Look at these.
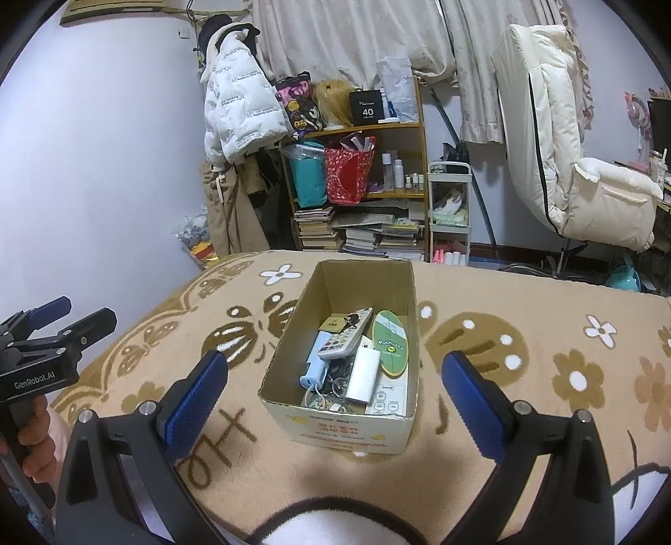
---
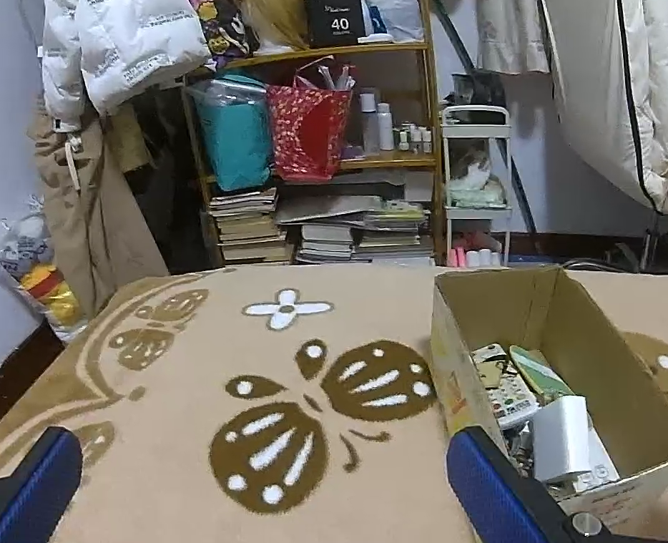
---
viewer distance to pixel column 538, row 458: 312 mm.
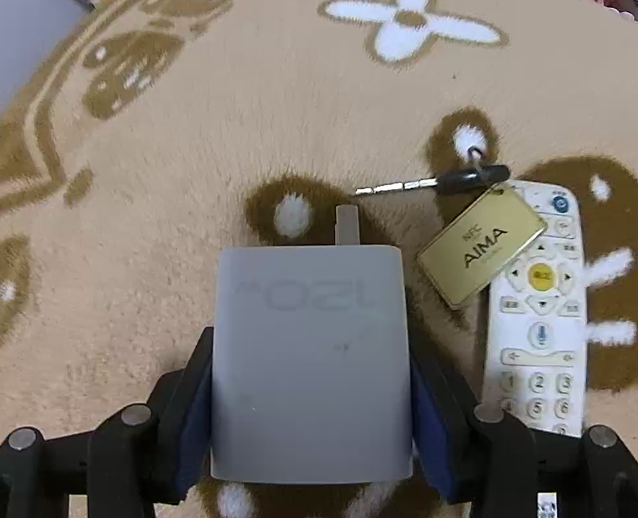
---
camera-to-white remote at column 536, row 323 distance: 135 mm.
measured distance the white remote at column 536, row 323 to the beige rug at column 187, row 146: 180 mm.
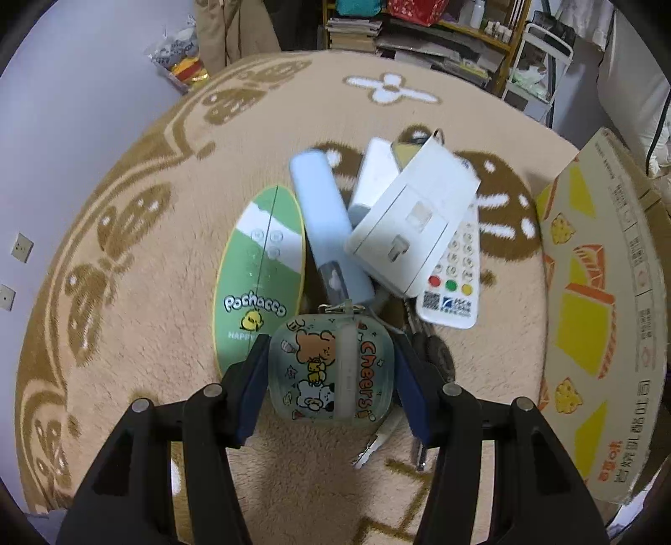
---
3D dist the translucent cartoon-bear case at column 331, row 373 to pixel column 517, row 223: 200 mm.
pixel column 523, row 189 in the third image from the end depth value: 1480 mm.
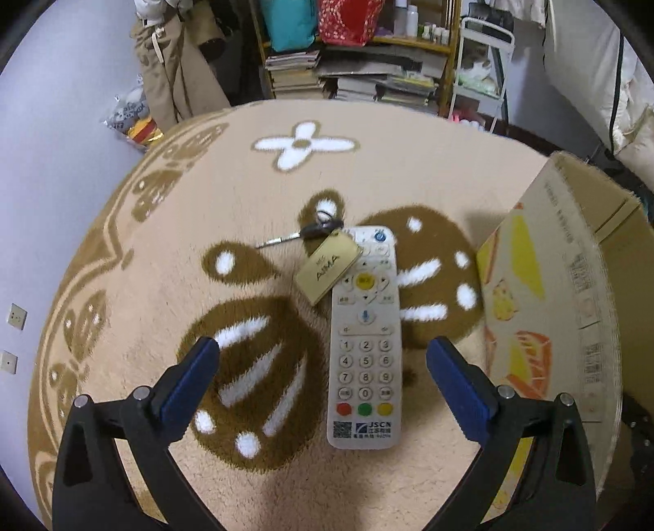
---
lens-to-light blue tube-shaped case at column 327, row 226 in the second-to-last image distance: 154 mm.
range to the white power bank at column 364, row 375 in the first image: 279 mm.
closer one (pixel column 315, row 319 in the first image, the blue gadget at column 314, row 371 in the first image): The blue gadget at column 314, row 371 in the first image.
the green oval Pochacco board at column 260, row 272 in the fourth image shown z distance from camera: 159 mm.
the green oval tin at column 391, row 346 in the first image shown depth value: 353 mm.
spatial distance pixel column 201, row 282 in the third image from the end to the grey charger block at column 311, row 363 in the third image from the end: 82 mm.
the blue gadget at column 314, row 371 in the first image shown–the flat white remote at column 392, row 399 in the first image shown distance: 106 mm.
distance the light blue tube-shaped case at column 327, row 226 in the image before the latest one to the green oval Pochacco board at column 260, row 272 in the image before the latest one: 50 mm.
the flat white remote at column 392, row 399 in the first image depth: 290 mm.
